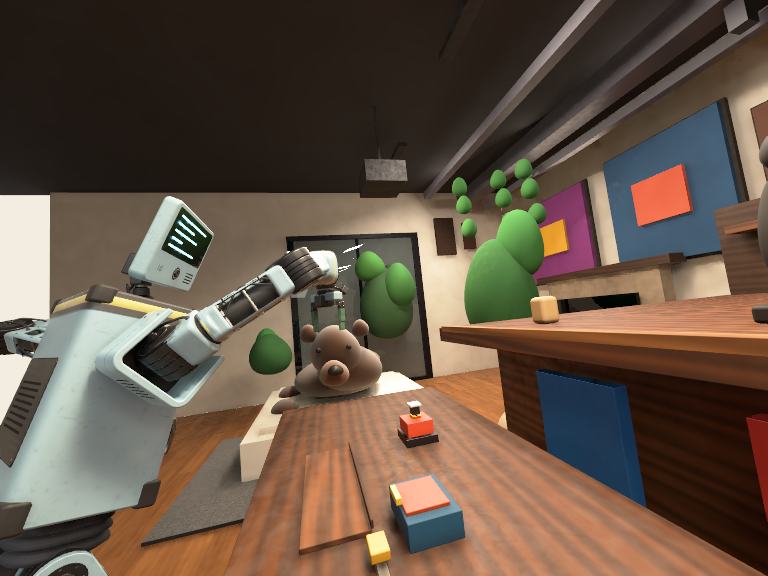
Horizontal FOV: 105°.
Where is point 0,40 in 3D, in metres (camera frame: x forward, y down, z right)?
(2.229, -1.878, -2.909)

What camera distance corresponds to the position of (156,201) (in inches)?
188.73

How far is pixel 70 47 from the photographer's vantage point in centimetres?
233.3

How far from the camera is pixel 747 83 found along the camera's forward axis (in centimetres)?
271.1

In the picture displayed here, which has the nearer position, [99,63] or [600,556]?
[600,556]

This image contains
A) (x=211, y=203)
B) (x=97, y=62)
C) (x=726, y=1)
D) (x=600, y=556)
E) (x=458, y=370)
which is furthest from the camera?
(x=458, y=370)

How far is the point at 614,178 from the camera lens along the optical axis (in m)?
3.771

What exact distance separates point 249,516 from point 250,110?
370.4 centimetres

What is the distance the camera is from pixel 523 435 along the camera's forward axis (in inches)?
55.58

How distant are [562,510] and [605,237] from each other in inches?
181.49

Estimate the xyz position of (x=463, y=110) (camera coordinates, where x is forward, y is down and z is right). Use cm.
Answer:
(354.5, -214.1, 95.9)

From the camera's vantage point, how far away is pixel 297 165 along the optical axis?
440.8 centimetres

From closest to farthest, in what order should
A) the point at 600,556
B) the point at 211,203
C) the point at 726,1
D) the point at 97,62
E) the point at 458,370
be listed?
the point at 600,556, the point at 726,1, the point at 97,62, the point at 211,203, the point at 458,370

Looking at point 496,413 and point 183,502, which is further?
point 496,413

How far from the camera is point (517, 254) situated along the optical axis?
2403 millimetres

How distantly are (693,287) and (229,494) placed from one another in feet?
16.082

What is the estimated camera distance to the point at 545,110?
145.58 inches

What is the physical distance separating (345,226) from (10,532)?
5204 millimetres

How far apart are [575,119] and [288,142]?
341.7 centimetres

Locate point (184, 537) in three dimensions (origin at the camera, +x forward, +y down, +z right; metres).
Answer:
(1.828, 1.553, -1.241)

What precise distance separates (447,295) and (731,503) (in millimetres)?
5103

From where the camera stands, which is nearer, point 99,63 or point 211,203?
point 99,63

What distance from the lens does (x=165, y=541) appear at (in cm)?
181.0
